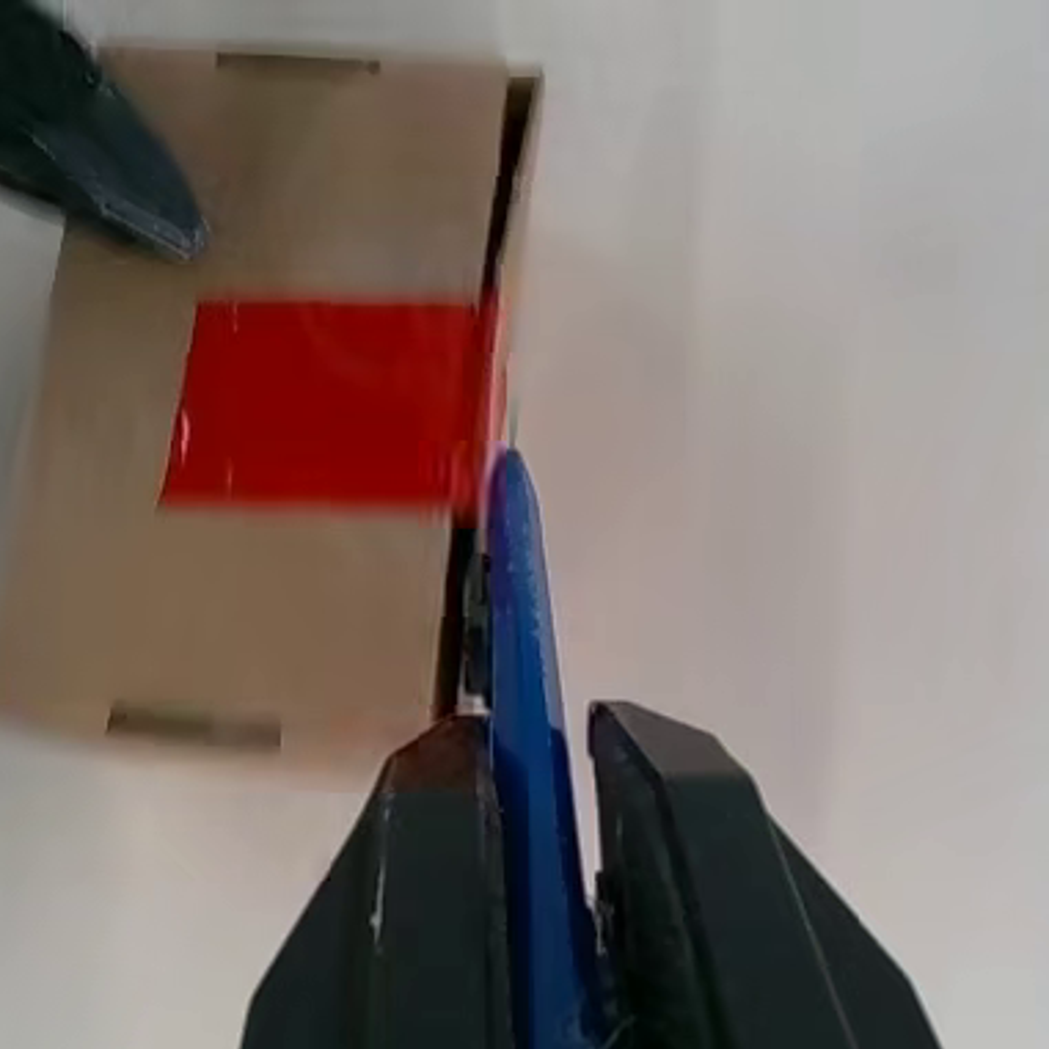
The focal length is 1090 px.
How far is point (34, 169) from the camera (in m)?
0.17
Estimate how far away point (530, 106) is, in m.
0.19
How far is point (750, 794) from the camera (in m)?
0.07
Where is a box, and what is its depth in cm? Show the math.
Location: (265, 419)
Edges: (45, 359), (493, 433)
Span in pixels = √((493 - 45)² + (433 - 359)²) = 454 px
Physical span ≈ 7.8 cm
Depth = focal length × physical span / span in pixels = 1090 × 7.8 / 454 = 18.7 cm
